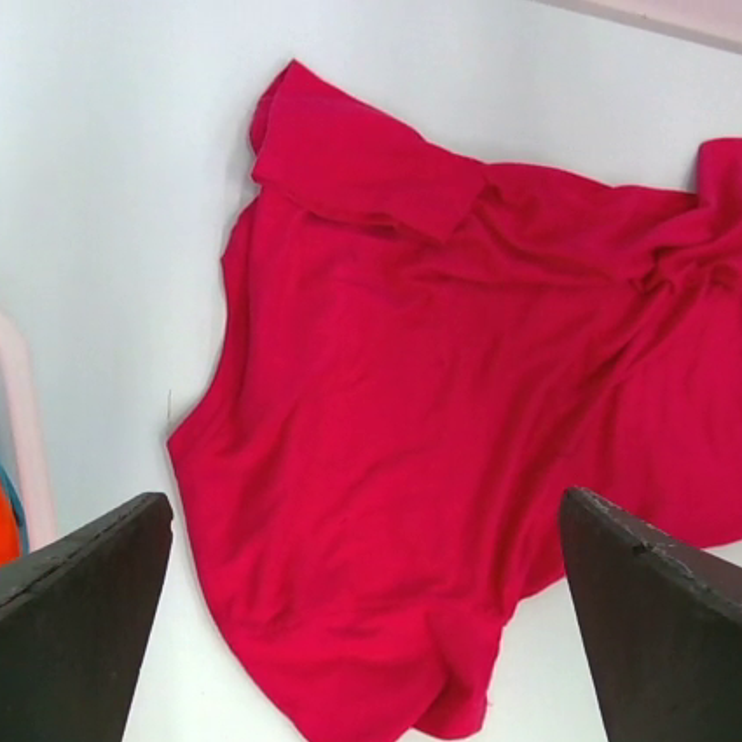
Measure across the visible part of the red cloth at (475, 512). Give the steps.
Actual span ≈ 44.2 cm
Endpoints: (441, 735), (529, 166)
Span in pixels = √((529 - 441)² + (735 - 166)²) = 576 px
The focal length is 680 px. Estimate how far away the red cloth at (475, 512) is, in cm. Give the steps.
Depth = focal length × actual span / span in pixels = 680 × 44.2 / 576 = 52.2 cm
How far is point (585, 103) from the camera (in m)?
0.600
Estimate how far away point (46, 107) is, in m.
0.467
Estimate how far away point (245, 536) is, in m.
0.451
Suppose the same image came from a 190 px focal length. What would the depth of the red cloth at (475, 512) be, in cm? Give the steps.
Depth = focal length × actual span / span in pixels = 190 × 44.2 / 576 = 14.6 cm
